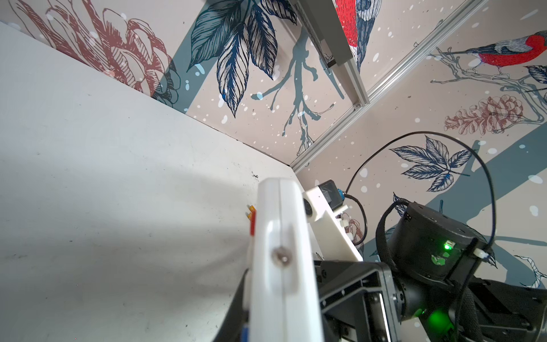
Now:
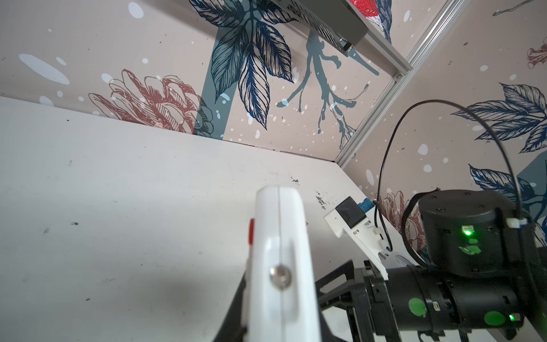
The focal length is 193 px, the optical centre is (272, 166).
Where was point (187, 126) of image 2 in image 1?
[147, 86]
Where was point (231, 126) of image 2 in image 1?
[199, 102]
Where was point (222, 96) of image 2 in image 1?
[197, 66]
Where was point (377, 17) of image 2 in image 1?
[355, 48]
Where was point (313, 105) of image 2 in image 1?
[285, 107]
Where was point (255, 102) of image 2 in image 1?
[230, 85]
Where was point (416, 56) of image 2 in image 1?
[374, 93]
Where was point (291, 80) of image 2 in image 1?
[271, 77]
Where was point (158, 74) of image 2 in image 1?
[124, 12]
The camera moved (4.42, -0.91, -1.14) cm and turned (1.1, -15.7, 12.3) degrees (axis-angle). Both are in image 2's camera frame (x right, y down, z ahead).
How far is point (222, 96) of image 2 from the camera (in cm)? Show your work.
Match in image 1: (197, 66)
Lens distortion: small, but non-square pixels can throw off triangulation
Depth by eye: about 53.1 cm
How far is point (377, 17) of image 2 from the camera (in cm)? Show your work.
Match in image 1: (355, 48)
Lens distortion: small, but non-square pixels can throw off triangulation
Depth by eye: about 56.6 cm
